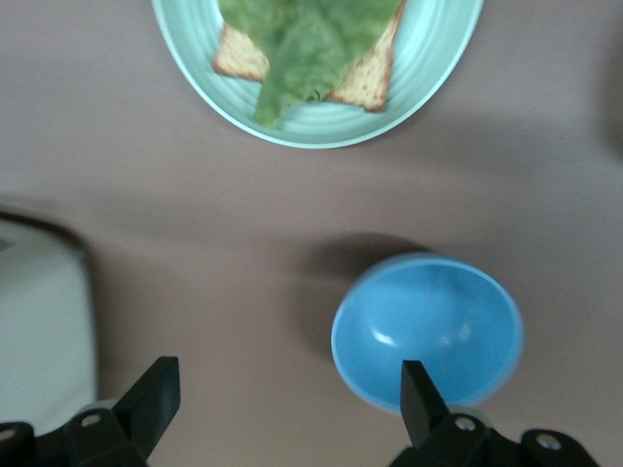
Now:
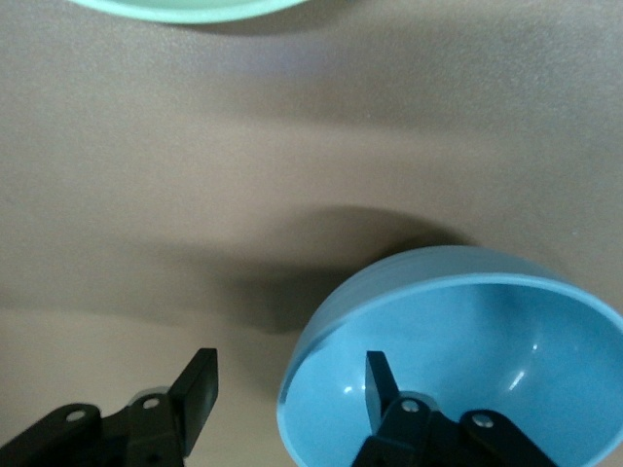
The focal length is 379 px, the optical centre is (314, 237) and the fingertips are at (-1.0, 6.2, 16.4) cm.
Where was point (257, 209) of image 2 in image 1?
[323, 232]
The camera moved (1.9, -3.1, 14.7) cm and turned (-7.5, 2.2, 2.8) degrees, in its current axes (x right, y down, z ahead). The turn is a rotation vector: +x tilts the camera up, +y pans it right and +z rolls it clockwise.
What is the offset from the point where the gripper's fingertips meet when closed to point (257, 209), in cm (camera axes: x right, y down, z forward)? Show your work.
In image 1: (323, 232)
Lens distortion: small
Corrected for the turn = (323, 232) rotated by (7.5, -2.2, -2.8) degrees = (307, 182)
Disparity in x = 307 - 257 = 50 px
Pixels from centre = 307 - 314 = -7 px
Depth = (focal length * move right - pixels from centre * move ahead) / disparity = (379 * 1.9 - (-7) * 14.7) / 50 = (720.1 - (-102.9)) / 50 = 823 / 50 = 16.5 cm
Right of the camera = (x - centre x) * depth / focal length = (257 - 314) * 16.5 / 379 = -2.5 cm
Down from the camera = (y - centre y) * depth / focal length = (209 - 237) * 16.5 / 379 = -1.2 cm
From the fingertips = (right, down, depth) - fingertips = (-2.5, -1.2, 16.5) - (-1.0, 6.2, 16.4) = (-1.5, -7.4, 0.1) cm
Between the fingers? no
